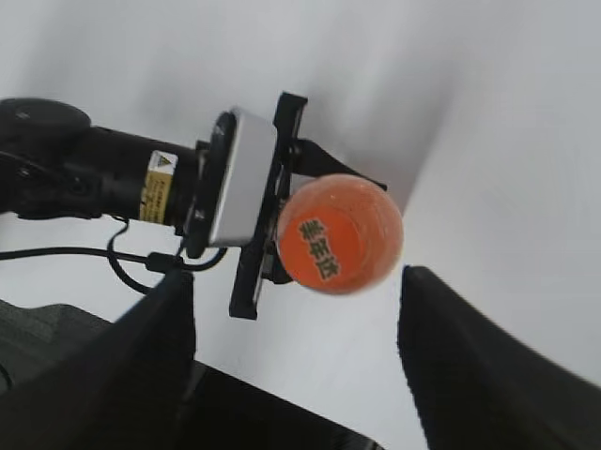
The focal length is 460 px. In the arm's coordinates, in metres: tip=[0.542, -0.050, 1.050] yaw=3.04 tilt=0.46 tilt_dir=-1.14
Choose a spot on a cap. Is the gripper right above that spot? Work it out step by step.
Cap: pixel (330, 240)
Going straight down, the gripper lands at: (323, 276)
Error right in the image ≈ 0.003 m
Error up in the image ≈ 0.012 m
Image right, in the arm's axes = (cos(yaw), sin(yaw)) = (cos(3.04), sin(3.04)) = (-0.995, 0.101)
Image up, in the arm's axes = (-sin(yaw), cos(yaw)) = (-0.101, -0.995)
Move = error right × image right + error up × image up = 0.003 × (-0.995, 0.101) + 0.012 × (-0.101, -0.995) = (-0.004, -0.012) m
Goal = tip + move = (0.542, -0.050) + (-0.004, -0.012) = (0.538, -0.062) m
Distance to move = √((-0.004)² + (-0.012)²) = 0.013 m
Lined up (within 0.02 m)? 0.013 < 0.02, so yes
